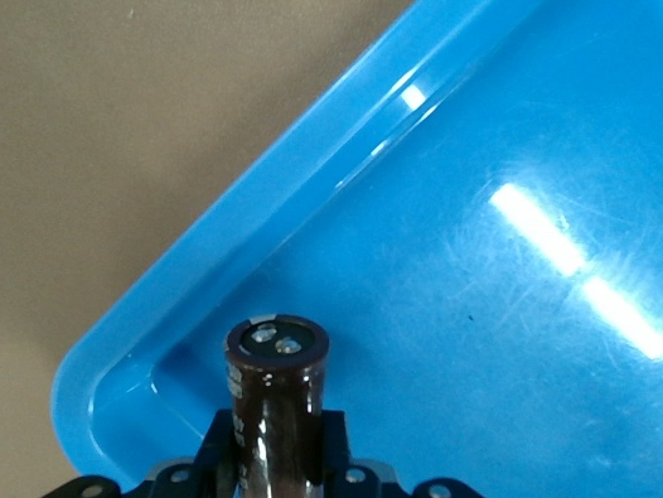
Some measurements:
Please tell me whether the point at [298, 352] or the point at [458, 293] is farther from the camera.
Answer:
The point at [458, 293]
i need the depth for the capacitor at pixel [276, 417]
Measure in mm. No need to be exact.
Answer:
130 millimetres
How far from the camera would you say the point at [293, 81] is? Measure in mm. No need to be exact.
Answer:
157 millimetres
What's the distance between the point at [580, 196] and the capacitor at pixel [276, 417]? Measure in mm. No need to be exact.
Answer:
117 millimetres
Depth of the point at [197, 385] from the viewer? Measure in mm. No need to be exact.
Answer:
179 millimetres
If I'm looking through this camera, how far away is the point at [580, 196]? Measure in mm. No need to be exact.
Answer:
160 millimetres
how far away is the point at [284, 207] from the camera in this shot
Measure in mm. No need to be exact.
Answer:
138 millimetres
